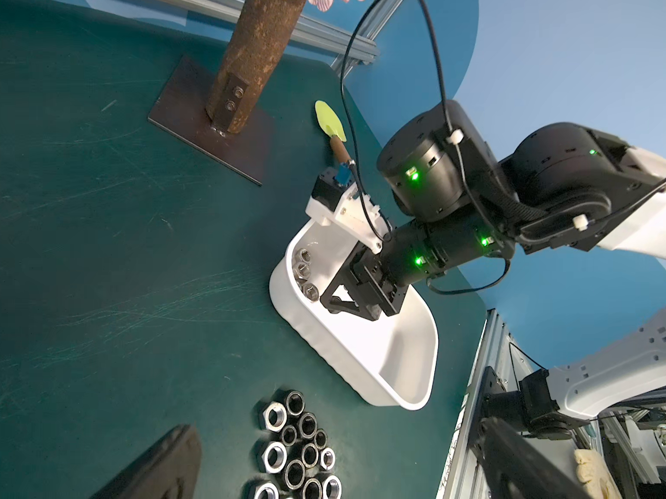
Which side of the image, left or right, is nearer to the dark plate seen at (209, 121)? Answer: left
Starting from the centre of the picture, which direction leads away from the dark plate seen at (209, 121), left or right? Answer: right
